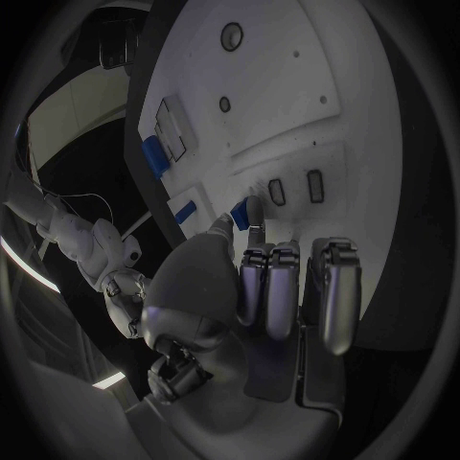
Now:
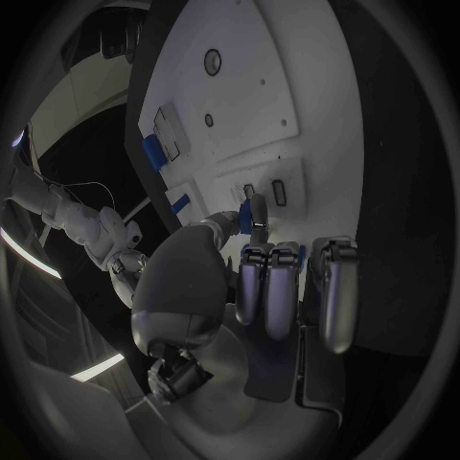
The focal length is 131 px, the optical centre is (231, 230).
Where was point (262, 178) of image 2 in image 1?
[293, 170]
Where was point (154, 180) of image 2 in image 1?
[155, 191]
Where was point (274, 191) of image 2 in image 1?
[309, 184]
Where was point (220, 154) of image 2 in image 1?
[239, 145]
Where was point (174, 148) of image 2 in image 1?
[180, 144]
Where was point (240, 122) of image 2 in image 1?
[266, 101]
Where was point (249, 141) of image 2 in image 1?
[279, 123]
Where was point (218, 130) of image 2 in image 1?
[236, 117]
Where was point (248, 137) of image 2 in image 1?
[277, 119]
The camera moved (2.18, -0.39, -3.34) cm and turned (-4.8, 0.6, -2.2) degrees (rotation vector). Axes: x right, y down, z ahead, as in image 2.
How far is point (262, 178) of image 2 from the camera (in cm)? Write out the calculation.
Same point in image 1: (293, 170)
Lens distortion: too large to triangulate
Depth by eye ≈ 12.9 cm
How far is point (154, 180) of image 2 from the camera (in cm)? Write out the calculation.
Same point in image 1: (155, 191)
Lens distortion: too large to triangulate
Depth by eye ≈ 38.7 cm
